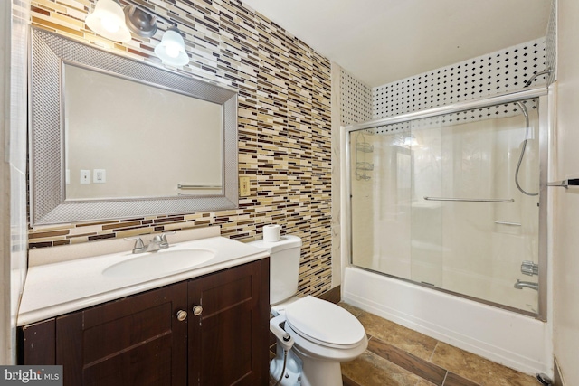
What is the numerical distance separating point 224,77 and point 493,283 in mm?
2648

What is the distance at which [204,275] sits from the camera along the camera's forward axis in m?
0.89

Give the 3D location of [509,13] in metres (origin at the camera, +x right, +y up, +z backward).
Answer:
(1.49, 1.21, -1.57)

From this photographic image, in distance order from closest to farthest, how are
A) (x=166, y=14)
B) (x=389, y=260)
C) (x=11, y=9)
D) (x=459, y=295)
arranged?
(x=11, y=9) → (x=166, y=14) → (x=459, y=295) → (x=389, y=260)

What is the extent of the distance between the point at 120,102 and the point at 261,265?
1001 millimetres

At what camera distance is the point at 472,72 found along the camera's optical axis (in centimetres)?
218

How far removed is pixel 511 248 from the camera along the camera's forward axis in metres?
2.01

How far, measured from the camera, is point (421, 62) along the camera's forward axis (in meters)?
2.23

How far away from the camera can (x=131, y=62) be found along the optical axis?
3.60 feet

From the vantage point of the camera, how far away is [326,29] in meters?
1.76

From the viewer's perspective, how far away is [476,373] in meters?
1.43

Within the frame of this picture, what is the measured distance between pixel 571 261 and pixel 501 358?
0.88 metres

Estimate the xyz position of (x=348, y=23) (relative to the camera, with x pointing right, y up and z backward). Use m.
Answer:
(0.43, 1.23, -1.69)

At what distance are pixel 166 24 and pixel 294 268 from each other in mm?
1568

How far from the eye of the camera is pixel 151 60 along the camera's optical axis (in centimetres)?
117

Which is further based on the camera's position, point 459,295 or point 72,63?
point 459,295

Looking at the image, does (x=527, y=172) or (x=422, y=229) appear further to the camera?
(x=422, y=229)

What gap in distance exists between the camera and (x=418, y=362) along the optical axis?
1.52 metres

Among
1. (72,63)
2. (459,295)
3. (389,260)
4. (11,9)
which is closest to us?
(11,9)

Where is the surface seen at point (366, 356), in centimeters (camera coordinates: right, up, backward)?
(52, -111, -158)

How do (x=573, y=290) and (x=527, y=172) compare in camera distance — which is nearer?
(x=573, y=290)

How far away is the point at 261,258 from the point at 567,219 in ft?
4.88

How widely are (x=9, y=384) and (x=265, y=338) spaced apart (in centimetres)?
86
